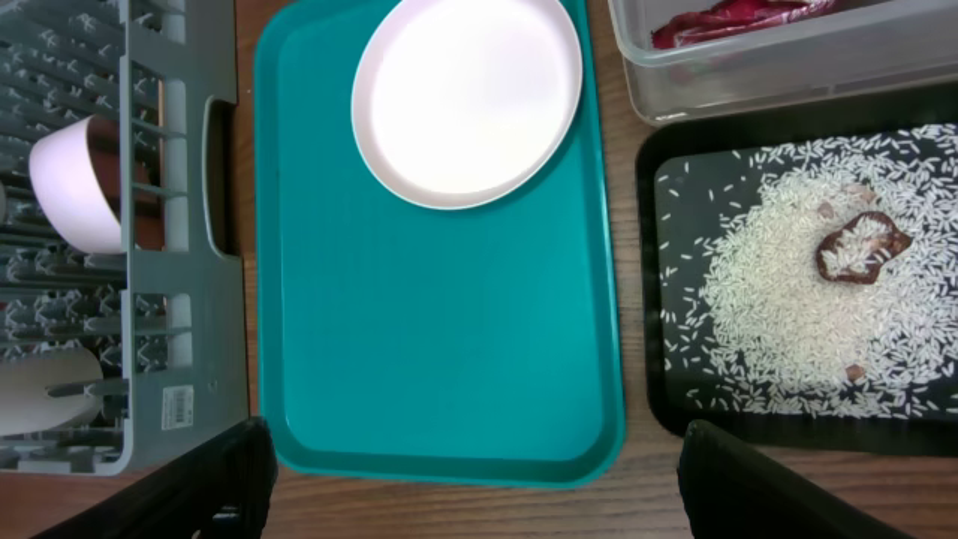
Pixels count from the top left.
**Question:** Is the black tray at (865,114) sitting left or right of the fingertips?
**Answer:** Going by the photo, right.

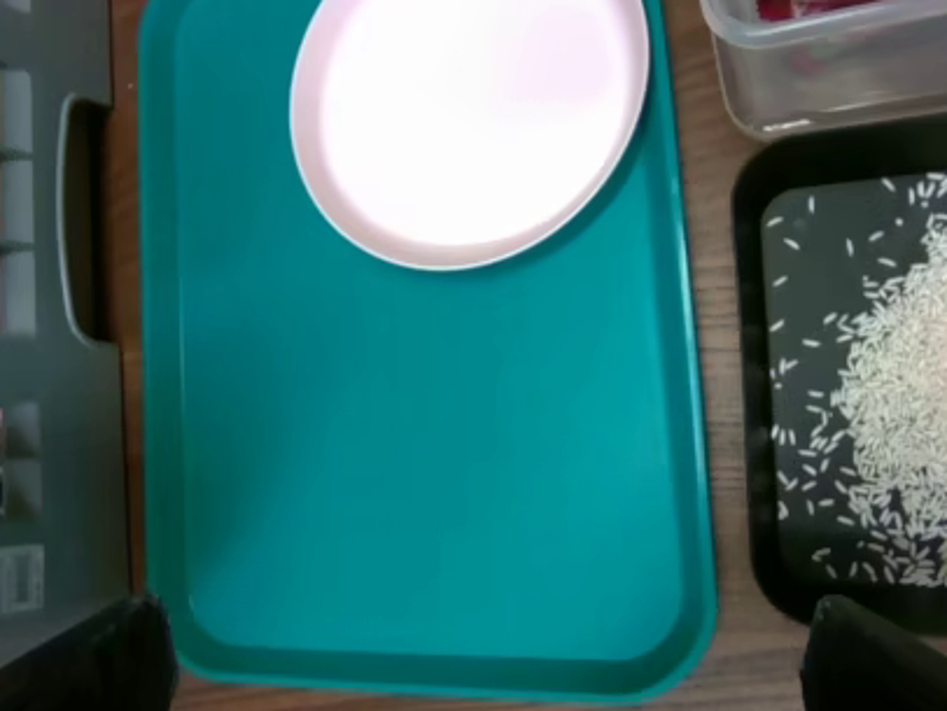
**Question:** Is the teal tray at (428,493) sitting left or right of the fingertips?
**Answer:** Going by the photo, left.

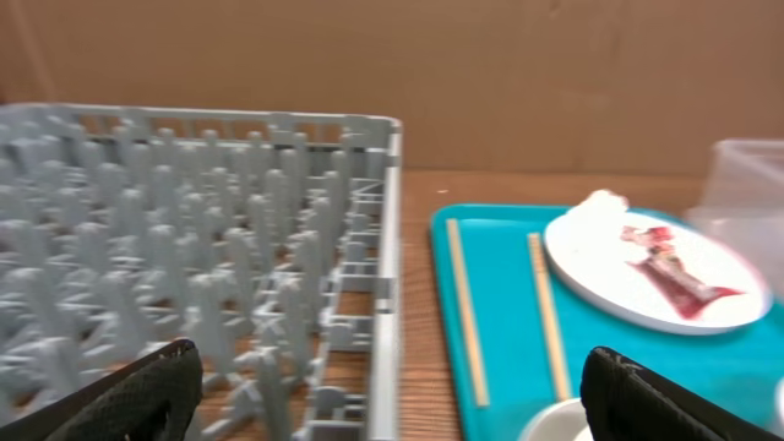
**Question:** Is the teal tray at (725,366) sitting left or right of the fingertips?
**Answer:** Going by the photo, right.

